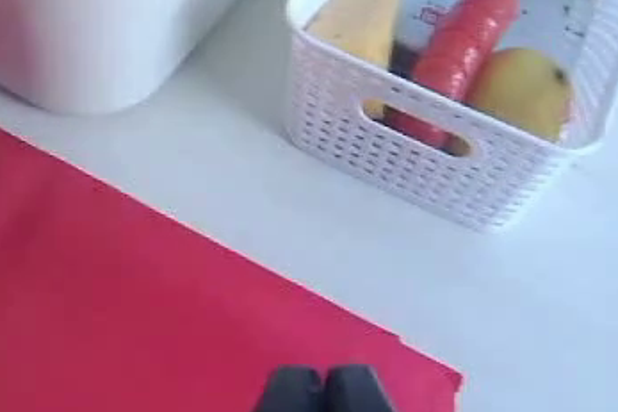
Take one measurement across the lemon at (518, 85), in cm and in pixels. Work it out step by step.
True span ≈ 4.3 cm
Edges: (484, 70), (568, 107)
Apparent span = sqrt((568 - 484)^2 + (107 - 70)^2) = 92 px
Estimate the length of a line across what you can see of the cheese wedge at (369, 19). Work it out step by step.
True span ≈ 3.5 cm
Edges: (330, 0), (394, 32)
Apparent span = sqrt((394 - 330)^2 + (32 - 0)^2) = 72 px
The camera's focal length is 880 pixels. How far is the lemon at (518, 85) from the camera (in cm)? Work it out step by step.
Distance from the camera = focal length * true span / apparent span = 880 * 4.3 / 92 = 41.1 cm
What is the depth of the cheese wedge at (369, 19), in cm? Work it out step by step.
Distance from the camera = focal length * true span / apparent span = 880 * 3.5 / 72 = 42.8 cm
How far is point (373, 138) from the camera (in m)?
0.41
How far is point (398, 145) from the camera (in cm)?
40.6
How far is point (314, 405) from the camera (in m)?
0.10
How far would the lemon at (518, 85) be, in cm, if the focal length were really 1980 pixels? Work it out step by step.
Distance from the camera = focal length * true span / apparent span = 1980 * 4.3 / 92 = 92.5 cm
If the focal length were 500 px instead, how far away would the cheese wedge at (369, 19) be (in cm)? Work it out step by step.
Distance from the camera = focal length * true span / apparent span = 500 * 3.5 / 72 = 24.3 cm
